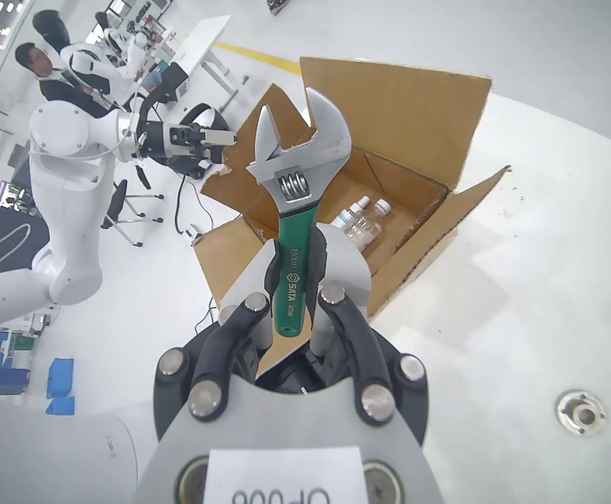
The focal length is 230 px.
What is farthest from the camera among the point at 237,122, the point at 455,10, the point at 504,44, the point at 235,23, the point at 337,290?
the point at 235,23

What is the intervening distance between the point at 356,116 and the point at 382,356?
14.15 inches

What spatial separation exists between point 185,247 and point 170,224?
1.588 ft

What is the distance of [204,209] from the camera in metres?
2.11

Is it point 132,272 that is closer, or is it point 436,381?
point 436,381

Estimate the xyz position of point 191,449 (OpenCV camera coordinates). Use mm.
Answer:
(-23, 47, 49)

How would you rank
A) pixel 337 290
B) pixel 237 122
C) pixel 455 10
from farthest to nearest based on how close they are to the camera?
pixel 237 122, pixel 455 10, pixel 337 290

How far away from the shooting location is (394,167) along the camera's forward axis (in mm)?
339

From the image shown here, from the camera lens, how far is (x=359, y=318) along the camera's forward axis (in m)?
0.08

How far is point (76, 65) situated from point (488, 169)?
7.501ft

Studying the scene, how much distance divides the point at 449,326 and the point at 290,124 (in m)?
0.45

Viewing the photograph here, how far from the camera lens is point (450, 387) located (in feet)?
1.09

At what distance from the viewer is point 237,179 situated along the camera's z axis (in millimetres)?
433

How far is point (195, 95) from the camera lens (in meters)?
3.13

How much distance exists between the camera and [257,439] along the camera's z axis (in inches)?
1.98

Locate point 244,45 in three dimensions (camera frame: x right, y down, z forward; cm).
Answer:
(-60.8, -236.1, 263.6)

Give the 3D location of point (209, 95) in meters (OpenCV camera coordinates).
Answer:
(-1.079, -1.831, 2.805)

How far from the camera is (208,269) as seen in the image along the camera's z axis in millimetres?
411

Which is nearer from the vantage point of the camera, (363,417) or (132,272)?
(363,417)

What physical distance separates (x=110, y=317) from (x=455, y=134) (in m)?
3.23

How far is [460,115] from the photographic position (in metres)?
0.21

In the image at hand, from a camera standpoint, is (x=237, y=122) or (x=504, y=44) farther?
(x=237, y=122)

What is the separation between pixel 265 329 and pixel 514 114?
1.937 feet
